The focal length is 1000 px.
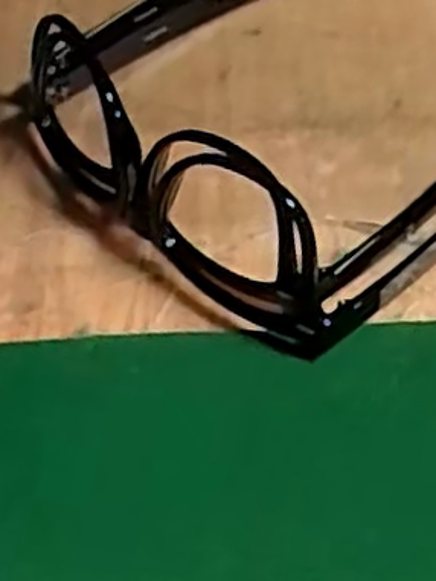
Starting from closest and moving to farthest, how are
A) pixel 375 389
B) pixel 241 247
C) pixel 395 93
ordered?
pixel 375 389 → pixel 241 247 → pixel 395 93

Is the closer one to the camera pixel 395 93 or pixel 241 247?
pixel 241 247

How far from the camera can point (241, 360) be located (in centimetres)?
30.9

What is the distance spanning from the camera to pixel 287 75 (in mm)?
382

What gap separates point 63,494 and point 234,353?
63mm

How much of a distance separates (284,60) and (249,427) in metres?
0.16

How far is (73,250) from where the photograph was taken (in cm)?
34.2

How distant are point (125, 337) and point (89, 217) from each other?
0.170 feet

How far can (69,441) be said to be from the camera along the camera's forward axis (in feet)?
0.97

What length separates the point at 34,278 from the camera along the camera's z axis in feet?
1.10

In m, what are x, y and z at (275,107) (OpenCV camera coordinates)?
(0.021, -0.069, 0.371)

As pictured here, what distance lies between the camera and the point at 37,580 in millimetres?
276

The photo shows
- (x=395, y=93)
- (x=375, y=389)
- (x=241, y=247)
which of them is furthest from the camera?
(x=395, y=93)

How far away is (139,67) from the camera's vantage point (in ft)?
1.28

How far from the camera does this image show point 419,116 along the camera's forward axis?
365mm

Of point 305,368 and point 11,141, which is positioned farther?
point 11,141

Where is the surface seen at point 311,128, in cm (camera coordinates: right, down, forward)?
(3.5, -6.0, 36.5)

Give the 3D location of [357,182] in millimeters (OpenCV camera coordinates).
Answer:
(49, -38, 349)

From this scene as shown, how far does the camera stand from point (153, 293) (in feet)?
1.08

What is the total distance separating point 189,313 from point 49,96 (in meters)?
0.10

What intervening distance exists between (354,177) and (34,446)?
140mm

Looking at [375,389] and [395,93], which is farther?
[395,93]

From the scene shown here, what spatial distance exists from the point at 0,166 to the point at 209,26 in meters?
0.10
